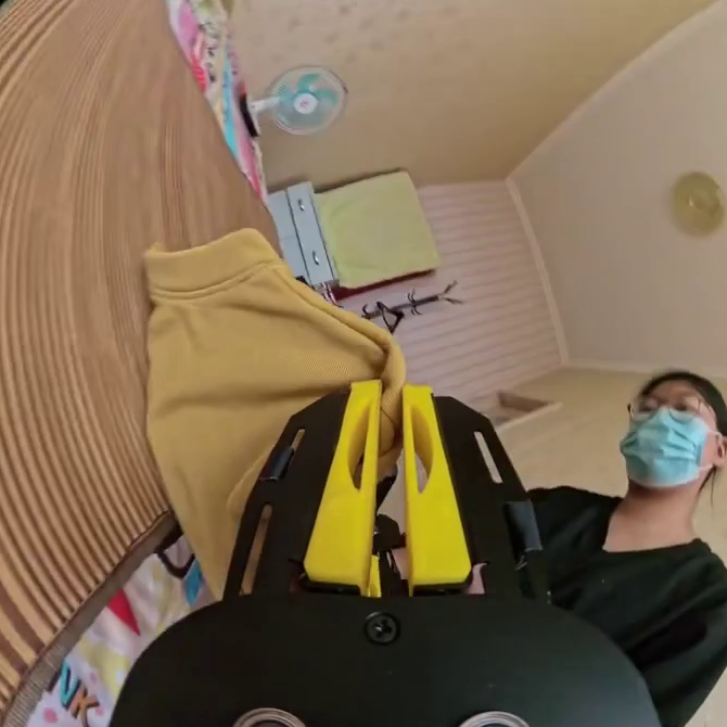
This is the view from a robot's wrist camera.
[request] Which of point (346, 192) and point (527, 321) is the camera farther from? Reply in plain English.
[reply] Point (527, 321) lies farther out.
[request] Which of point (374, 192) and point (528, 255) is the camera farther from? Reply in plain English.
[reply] Point (528, 255) lies farther out.
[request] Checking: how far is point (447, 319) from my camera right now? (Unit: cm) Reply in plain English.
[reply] Its depth is about 321 cm.
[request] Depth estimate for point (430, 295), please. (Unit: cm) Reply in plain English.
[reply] I'd say 319 cm.
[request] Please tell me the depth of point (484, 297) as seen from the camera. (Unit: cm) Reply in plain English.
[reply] Maybe 323 cm.
